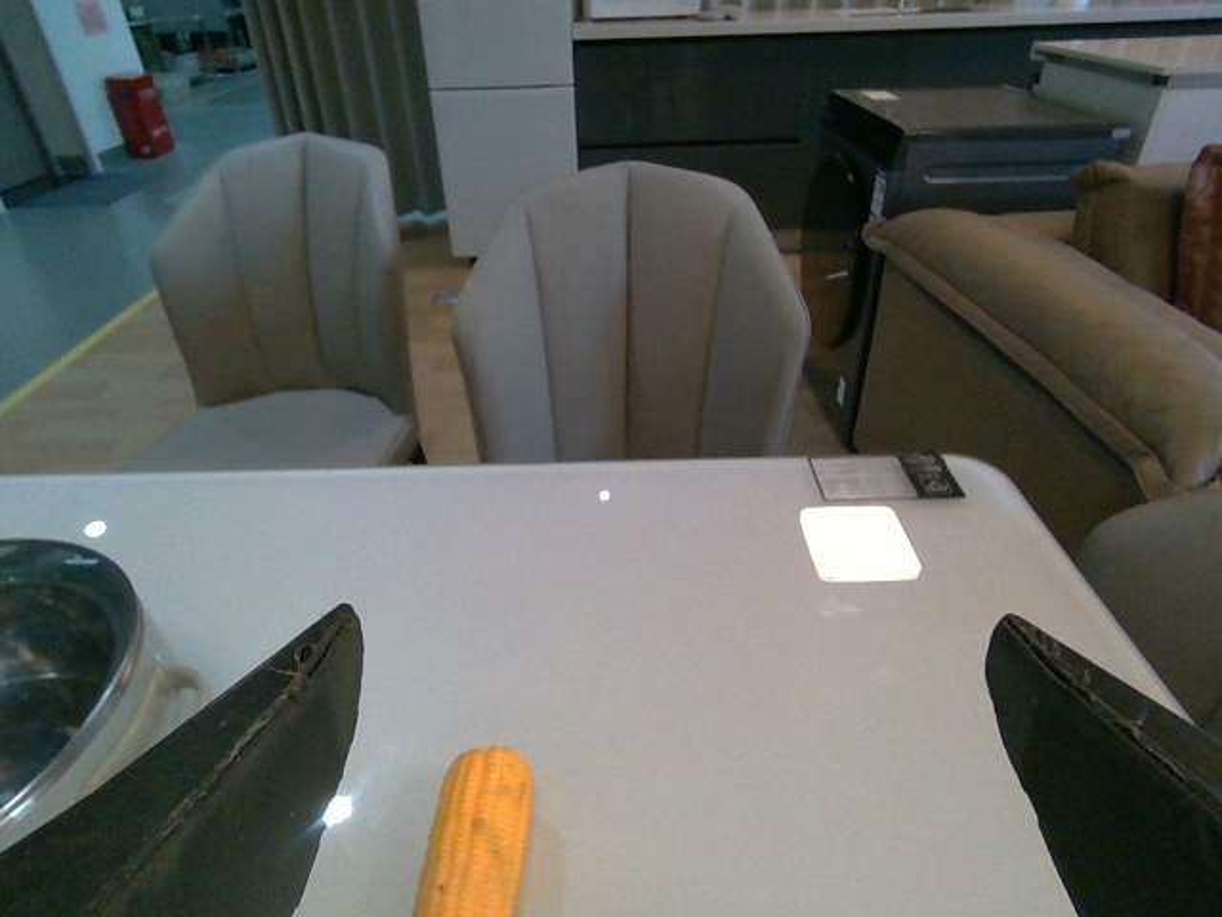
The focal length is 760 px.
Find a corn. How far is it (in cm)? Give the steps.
Pixel: (478, 831)
Opposite edges: (432, 826), (528, 844)
Size in pixels = √((528 − 432)² + (844 − 826)²) = 98 px
Physical size ≈ 5.0 cm
Distance from the camera = focal length × physical size / size in pixels = 760 × 5.0 / 98 = 38.8 cm
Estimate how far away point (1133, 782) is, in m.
0.075
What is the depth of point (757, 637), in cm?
58.6
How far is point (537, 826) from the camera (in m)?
0.439
